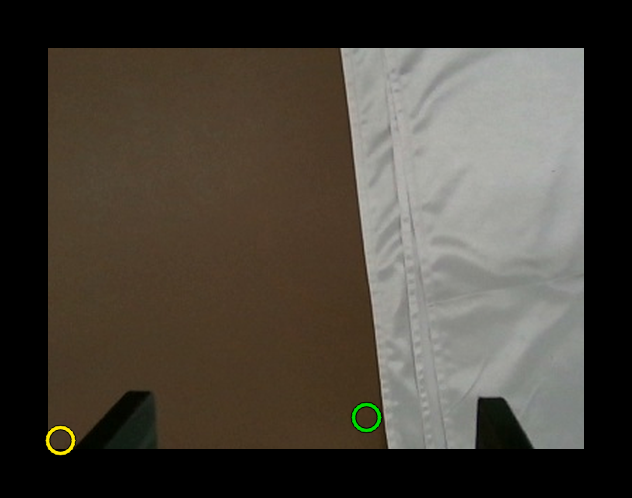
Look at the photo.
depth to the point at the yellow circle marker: 27 inches.
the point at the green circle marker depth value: 25 inches.
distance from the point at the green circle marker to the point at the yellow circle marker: 14 inches.
